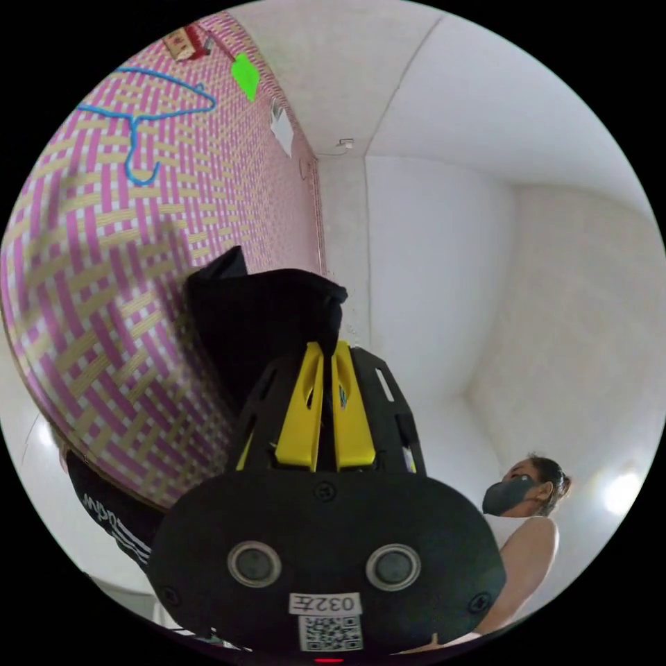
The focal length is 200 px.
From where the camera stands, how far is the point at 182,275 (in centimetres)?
23.3

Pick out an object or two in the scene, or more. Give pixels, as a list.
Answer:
- black pants [260,320]

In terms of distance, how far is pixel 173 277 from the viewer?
213 mm
